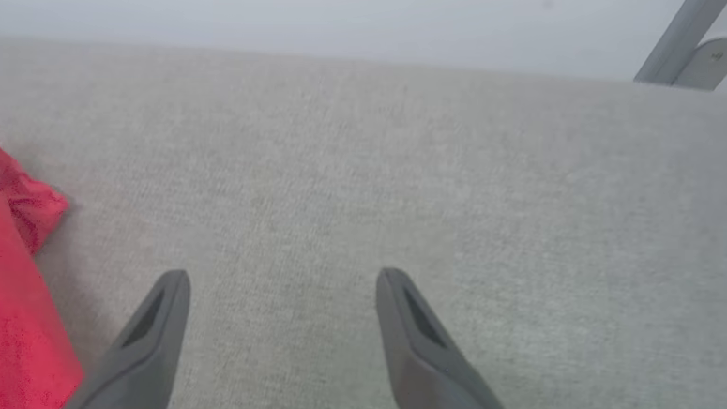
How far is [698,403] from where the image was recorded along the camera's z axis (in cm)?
21.2

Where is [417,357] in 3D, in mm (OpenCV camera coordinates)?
(9, 27, 84)

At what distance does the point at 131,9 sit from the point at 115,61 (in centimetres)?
17.1

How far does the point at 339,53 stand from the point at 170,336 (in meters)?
0.438

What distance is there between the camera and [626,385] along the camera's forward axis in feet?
0.697

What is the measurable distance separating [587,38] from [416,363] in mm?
456

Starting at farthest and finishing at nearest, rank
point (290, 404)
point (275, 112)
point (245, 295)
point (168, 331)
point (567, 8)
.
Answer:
point (567, 8) → point (275, 112) → point (245, 295) → point (290, 404) → point (168, 331)

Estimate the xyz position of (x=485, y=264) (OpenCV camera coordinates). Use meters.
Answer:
(0.056, 0.028, 0.236)

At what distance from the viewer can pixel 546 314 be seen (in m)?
0.225

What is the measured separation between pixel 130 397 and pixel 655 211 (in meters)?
0.269

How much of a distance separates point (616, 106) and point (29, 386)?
1.123 ft

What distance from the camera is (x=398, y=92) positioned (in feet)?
1.008

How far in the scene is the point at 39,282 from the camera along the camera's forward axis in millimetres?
175

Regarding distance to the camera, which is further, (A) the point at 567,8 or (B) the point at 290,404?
(A) the point at 567,8

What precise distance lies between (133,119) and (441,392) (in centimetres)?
26.7

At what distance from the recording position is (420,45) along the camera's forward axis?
0.474 metres

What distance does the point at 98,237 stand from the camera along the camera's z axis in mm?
225

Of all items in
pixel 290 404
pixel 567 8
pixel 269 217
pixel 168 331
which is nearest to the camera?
pixel 168 331

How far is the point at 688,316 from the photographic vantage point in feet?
0.765

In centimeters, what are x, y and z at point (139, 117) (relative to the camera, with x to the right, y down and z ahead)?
(-14.3, -5.6, 27.7)

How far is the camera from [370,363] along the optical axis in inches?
8.04

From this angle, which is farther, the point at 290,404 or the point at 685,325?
the point at 685,325

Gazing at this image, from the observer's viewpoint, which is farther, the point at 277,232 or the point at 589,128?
the point at 589,128
